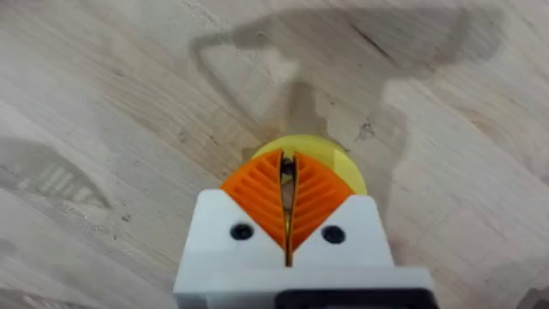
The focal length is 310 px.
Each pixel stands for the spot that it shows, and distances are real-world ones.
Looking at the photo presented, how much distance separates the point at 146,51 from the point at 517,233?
0.995ft

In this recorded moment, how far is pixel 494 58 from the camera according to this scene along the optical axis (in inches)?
8.12

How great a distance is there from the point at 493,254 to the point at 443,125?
0.378 ft

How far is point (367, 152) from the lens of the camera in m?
0.23

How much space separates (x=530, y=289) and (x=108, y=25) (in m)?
0.37

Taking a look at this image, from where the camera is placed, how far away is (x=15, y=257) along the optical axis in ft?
0.85

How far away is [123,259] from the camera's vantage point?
0.842ft

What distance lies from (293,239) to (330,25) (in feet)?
0.46

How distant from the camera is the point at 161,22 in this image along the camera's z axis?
0.21 meters

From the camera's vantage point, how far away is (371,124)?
221 millimetres

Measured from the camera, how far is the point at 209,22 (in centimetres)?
20.6

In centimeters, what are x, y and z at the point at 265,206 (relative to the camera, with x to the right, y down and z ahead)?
(-0.7, 2.9, 16.1)

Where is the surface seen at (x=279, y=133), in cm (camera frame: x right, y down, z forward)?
(0.1, -1.2, 22.4)

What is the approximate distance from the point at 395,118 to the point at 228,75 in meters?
0.12

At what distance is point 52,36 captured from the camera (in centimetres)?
21.1

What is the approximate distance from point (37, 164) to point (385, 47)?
0.27m

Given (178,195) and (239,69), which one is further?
(178,195)

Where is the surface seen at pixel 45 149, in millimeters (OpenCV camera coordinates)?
(-173, 0, 233)

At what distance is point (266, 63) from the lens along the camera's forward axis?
0.21 m

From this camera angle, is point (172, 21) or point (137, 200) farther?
point (137, 200)

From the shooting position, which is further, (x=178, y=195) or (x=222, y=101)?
(x=178, y=195)
